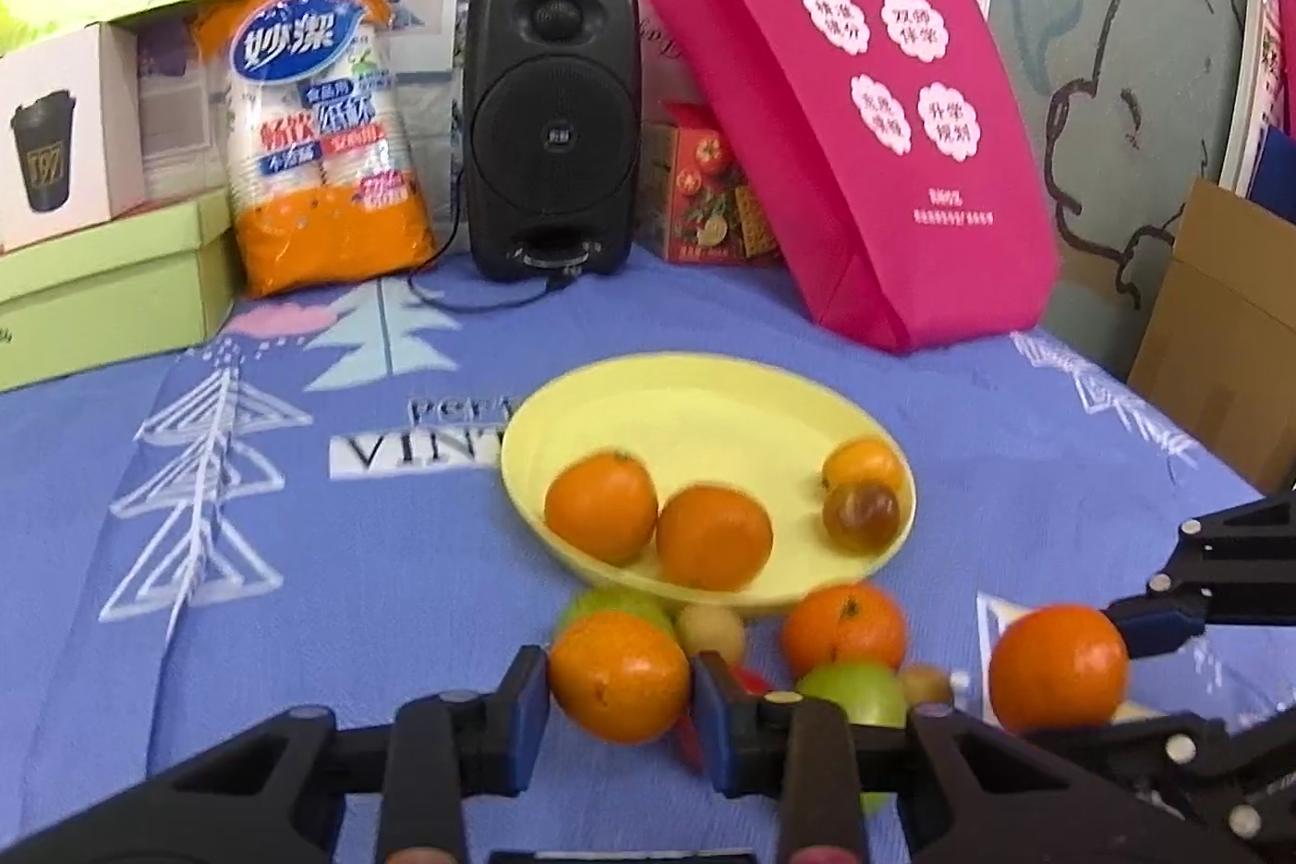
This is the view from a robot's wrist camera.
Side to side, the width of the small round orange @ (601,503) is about four centimetres.
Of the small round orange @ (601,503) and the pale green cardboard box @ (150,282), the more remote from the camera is the pale green cardboard box.
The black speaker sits forty-two centimetres from the camera.
